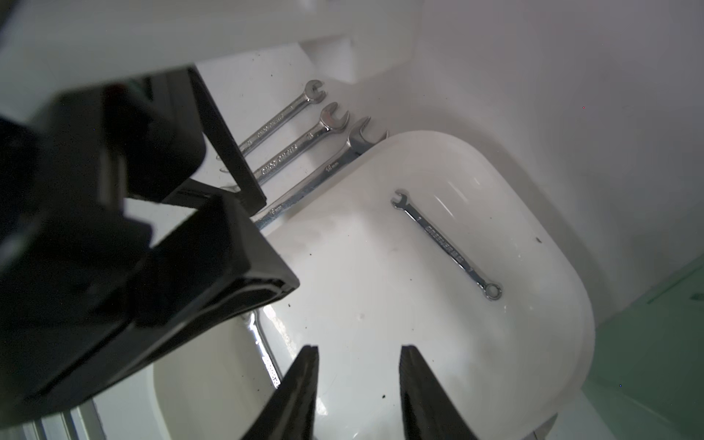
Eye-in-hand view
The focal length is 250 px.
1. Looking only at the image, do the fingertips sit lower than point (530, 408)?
Nope.
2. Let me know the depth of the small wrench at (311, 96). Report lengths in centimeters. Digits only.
23.4
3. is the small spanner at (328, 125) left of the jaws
Yep.
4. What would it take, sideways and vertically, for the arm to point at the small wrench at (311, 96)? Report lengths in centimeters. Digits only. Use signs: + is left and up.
[3.9, 8.0]
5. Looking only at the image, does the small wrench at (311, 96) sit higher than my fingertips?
Yep.
